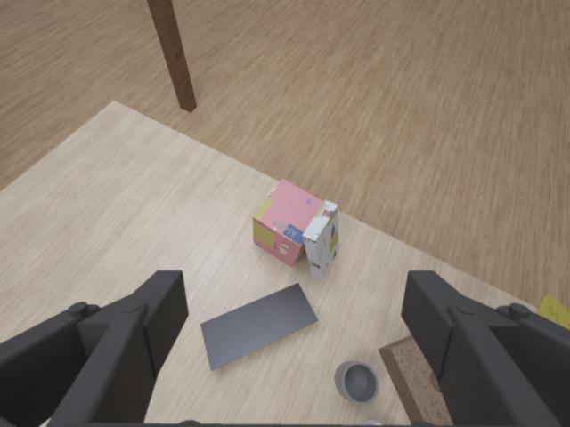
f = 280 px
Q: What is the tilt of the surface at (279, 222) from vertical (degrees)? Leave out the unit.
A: 90
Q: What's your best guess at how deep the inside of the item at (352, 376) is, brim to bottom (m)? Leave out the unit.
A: 0.03
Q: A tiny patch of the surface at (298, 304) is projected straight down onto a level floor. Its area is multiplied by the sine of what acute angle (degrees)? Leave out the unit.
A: 71
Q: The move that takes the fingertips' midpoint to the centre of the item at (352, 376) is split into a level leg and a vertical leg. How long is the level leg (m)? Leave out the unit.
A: 0.11
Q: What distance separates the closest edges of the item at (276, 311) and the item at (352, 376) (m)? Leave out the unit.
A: 0.05
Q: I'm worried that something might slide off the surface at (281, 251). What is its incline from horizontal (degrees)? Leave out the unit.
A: 90
